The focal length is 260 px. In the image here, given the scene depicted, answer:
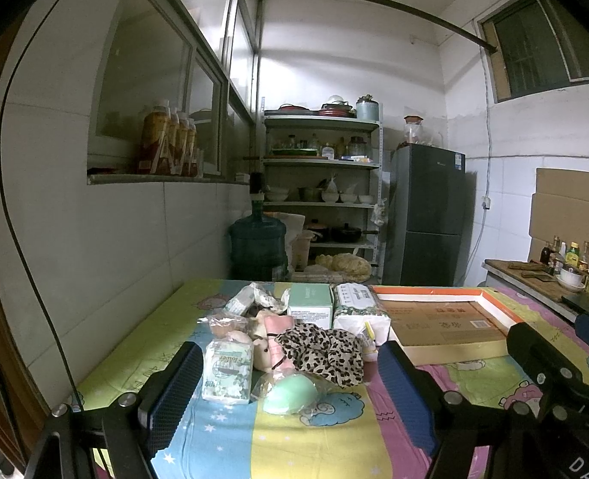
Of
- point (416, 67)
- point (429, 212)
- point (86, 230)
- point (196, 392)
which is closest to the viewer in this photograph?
point (196, 392)

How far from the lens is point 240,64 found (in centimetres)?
181.8

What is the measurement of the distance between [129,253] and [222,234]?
67.8 cm

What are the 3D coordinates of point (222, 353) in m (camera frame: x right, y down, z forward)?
(-0.084, 0.130, 0.275)

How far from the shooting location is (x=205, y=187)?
847 mm

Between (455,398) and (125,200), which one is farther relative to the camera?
(125,200)

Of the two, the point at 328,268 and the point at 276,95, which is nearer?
the point at 328,268

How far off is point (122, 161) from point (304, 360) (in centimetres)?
53.0

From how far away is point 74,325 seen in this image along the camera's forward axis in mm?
245

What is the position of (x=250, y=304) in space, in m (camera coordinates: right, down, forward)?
(-0.068, 0.100, 0.393)

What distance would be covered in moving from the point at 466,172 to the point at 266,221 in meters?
2.069

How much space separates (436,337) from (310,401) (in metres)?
0.262

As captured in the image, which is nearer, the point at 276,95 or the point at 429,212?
the point at 429,212

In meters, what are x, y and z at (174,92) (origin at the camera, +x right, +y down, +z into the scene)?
(-0.378, -0.486, 0.690)

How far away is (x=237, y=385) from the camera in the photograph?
24.7 cm

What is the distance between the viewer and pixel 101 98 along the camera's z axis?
0.359 metres

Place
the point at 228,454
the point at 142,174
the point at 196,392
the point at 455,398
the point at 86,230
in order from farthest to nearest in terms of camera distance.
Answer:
1. the point at 142,174
2. the point at 86,230
3. the point at 196,392
4. the point at 228,454
5. the point at 455,398

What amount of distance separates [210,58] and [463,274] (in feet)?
8.456

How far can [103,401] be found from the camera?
0.210 metres

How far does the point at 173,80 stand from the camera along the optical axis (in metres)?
0.670

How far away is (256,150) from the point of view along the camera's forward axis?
2.254m

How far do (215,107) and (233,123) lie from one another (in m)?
0.483

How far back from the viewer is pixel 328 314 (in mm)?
361
